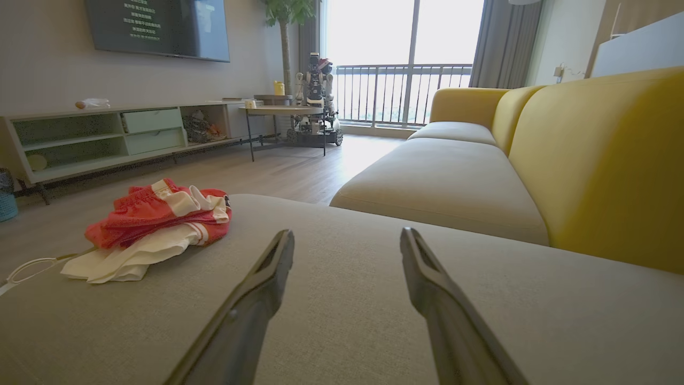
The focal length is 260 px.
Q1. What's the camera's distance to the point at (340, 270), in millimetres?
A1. About 354 millimetres

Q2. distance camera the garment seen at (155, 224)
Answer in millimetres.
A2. About 385 millimetres

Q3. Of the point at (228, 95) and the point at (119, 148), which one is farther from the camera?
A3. The point at (228, 95)

